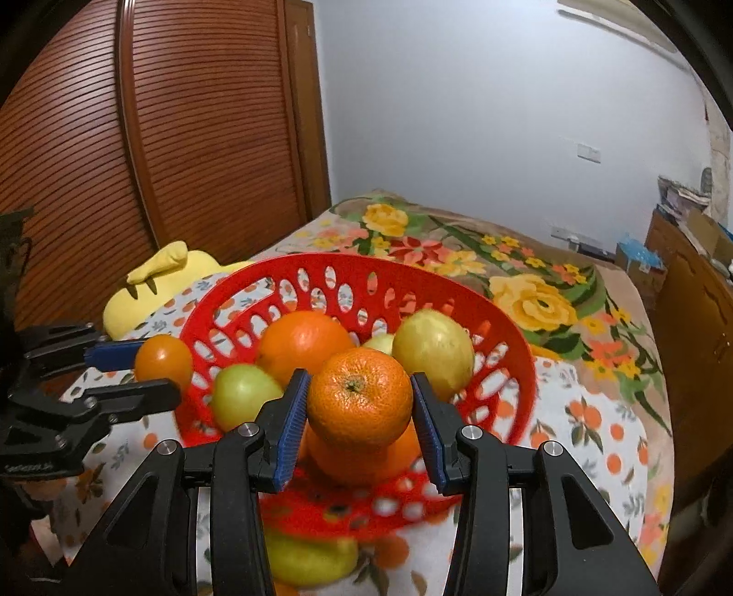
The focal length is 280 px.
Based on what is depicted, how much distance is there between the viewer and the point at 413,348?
0.18 m

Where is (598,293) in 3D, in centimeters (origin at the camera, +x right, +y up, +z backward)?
(87.5, 3.8, -75.5)

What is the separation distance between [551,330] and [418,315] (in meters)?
0.68

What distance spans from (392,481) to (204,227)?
0.98 m

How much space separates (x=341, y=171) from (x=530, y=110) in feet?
5.11

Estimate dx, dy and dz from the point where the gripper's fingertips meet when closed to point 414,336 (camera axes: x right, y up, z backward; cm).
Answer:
(3.5, 1.5, -5.4)

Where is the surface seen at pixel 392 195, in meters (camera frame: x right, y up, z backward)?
(0.162, 0.526, -1.307)

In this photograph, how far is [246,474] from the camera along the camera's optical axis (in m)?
0.06

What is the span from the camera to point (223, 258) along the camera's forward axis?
38.51 inches

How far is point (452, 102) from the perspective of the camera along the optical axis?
144.8cm

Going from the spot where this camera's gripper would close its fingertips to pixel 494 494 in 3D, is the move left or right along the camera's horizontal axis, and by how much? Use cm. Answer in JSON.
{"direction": "right", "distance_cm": 3.2}

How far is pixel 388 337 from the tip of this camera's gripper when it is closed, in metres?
0.11

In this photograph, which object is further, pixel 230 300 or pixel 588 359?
pixel 588 359

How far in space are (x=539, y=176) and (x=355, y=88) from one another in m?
1.46

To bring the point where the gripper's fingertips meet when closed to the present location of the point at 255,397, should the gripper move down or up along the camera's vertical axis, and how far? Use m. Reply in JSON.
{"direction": "down", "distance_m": 0.022}

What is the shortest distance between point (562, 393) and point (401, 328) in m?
0.19

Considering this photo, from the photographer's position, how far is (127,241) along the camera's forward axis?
0.64m

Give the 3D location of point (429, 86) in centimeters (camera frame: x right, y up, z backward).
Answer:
(47.0, 146.0, -144.2)

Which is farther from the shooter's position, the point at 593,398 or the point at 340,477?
the point at 593,398

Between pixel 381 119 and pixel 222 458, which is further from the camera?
pixel 381 119

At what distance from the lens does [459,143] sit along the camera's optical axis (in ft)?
5.29

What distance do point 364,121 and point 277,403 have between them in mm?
2226

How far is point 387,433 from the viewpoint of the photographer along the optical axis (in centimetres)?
9.6

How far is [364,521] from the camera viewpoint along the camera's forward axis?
0.10 m

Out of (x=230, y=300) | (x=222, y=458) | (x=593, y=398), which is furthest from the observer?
(x=230, y=300)

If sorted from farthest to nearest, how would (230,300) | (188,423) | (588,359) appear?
(588,359), (230,300), (188,423)

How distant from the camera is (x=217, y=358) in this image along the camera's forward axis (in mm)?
209
